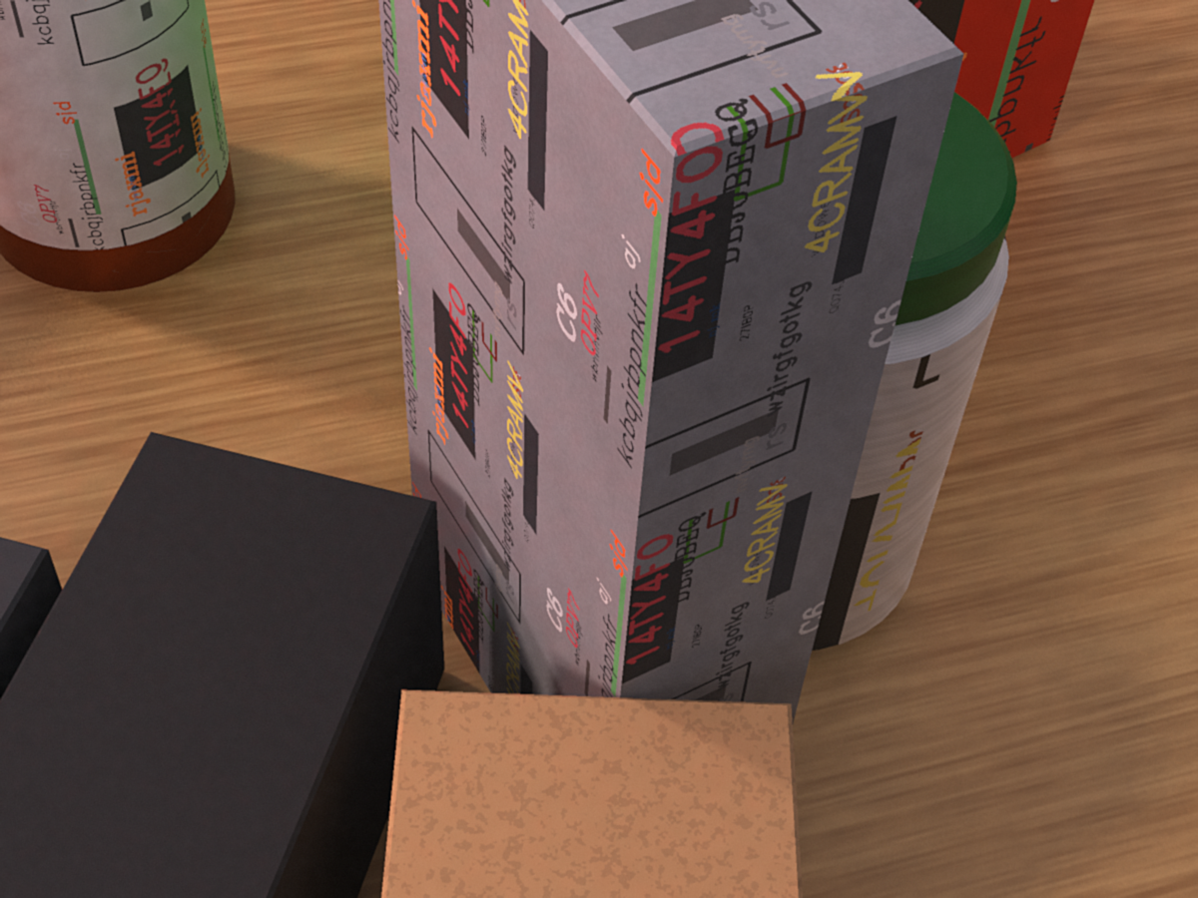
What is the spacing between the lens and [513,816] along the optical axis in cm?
28.0

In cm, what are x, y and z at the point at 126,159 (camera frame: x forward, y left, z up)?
(41.4, 11.1, 6.8)

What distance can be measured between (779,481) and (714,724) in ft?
0.154

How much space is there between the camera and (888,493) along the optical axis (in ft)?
1.115

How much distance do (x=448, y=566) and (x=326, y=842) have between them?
7.5 centimetres

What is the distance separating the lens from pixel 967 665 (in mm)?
386

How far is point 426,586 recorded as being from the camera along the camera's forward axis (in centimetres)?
34.1

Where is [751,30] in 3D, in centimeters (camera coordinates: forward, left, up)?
(21.5, -1.9, 5.1)

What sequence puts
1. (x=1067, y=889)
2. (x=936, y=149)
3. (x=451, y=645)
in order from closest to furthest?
(x=936, y=149) < (x=1067, y=889) < (x=451, y=645)

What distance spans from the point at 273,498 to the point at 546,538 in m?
0.061

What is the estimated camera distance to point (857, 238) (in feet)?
0.764

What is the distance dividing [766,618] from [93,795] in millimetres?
116

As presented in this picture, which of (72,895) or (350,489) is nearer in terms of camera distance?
(72,895)

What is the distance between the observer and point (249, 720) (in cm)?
30.1

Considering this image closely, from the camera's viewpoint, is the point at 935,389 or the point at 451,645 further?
the point at 451,645

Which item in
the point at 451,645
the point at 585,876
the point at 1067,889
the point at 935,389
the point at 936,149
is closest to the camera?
the point at 936,149

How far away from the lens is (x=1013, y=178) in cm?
31.0

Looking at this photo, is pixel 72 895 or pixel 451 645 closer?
pixel 72 895

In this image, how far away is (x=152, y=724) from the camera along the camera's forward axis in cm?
29.9

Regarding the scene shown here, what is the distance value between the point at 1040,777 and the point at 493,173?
19.0 cm

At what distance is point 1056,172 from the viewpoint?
0.487m

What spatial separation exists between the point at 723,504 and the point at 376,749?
10.1cm

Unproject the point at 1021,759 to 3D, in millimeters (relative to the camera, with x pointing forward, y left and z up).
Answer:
(372, -89, -65)
